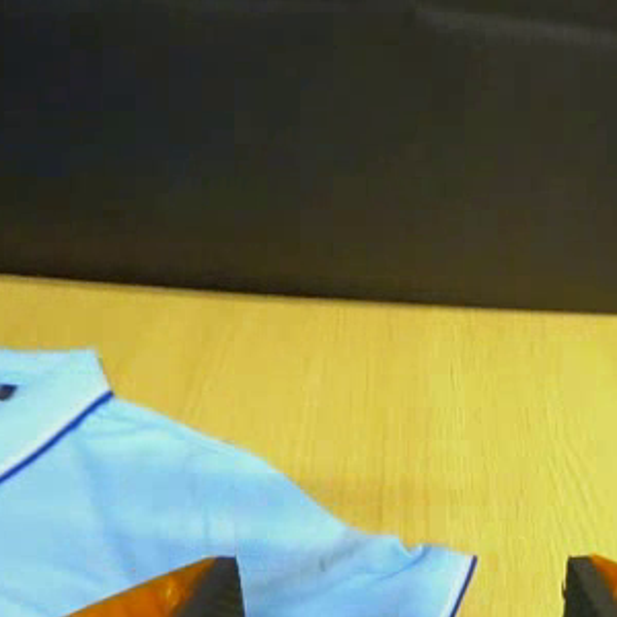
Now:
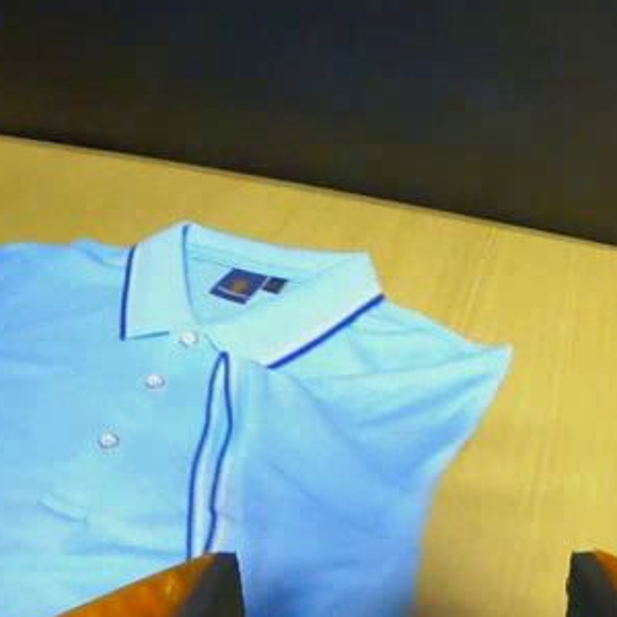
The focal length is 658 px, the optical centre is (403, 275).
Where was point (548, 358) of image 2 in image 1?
[288, 436]
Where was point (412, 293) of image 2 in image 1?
[146, 384]
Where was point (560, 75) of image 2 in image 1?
[257, 130]
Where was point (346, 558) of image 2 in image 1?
out of view
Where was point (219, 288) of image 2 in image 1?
out of view
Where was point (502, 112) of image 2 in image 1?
[208, 177]
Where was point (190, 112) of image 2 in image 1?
out of view
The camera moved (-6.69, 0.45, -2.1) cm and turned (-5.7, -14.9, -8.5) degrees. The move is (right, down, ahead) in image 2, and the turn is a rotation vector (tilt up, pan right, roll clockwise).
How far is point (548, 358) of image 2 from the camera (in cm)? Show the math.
Match in image 1: (288, 436)
Lens distortion: too large to triangulate
Depth by eye ≈ 37.6 cm
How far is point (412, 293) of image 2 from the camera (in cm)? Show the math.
Match in image 1: (146, 384)
Lens distortion: too large to triangulate
Depth by eye ≈ 42.3 cm
